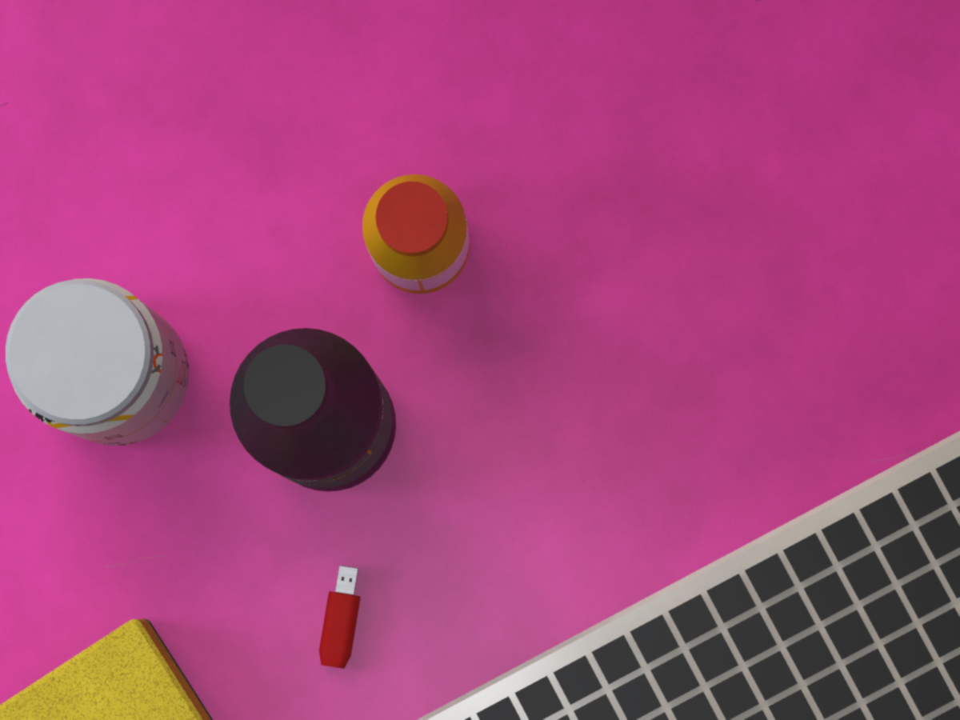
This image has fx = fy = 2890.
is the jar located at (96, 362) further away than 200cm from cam No
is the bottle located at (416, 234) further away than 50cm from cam Yes
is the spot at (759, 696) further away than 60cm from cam Yes
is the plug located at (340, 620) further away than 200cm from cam No
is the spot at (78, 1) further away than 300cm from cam No
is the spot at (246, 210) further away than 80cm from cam Yes
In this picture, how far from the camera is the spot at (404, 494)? 129cm
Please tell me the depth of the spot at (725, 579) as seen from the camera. 127cm
